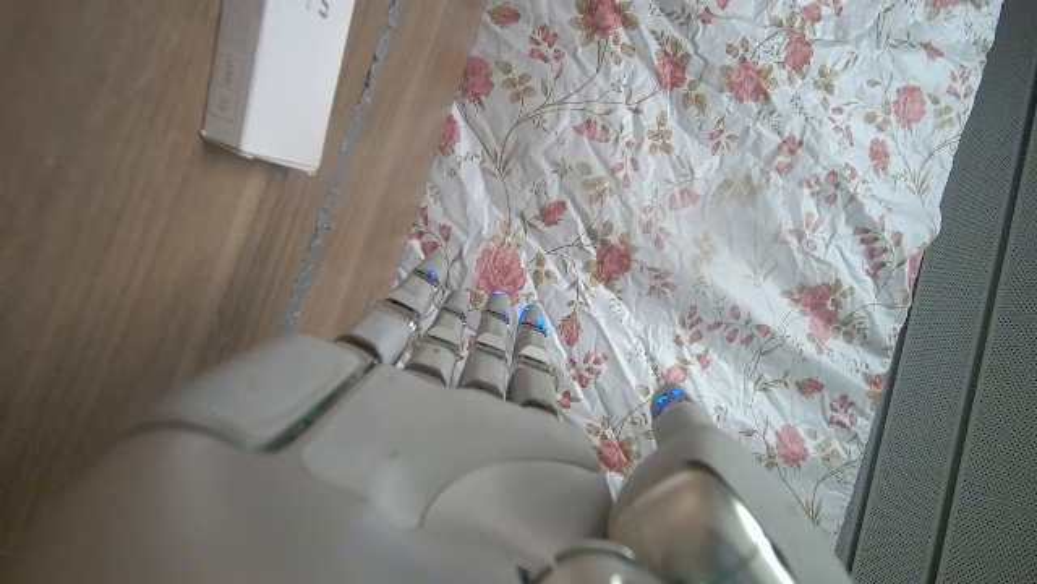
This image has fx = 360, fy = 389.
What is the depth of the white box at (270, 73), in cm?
15.8
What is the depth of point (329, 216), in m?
0.264
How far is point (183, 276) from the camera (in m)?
0.154
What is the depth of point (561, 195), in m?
0.543
